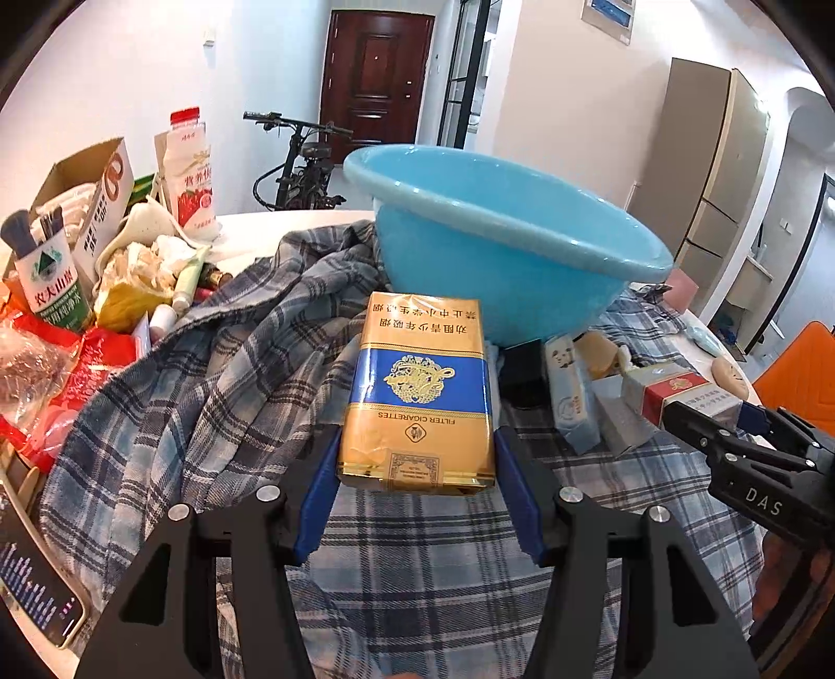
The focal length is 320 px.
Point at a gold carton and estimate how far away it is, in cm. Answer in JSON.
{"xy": [418, 430], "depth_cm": 10.9}
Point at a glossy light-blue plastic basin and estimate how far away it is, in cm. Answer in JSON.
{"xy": [494, 232], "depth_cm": 14.6}
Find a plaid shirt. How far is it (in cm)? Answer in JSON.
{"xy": [427, 585], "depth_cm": 13.0}
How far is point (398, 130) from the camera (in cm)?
320.6
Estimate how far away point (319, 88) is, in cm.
253.7
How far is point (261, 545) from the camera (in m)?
0.056
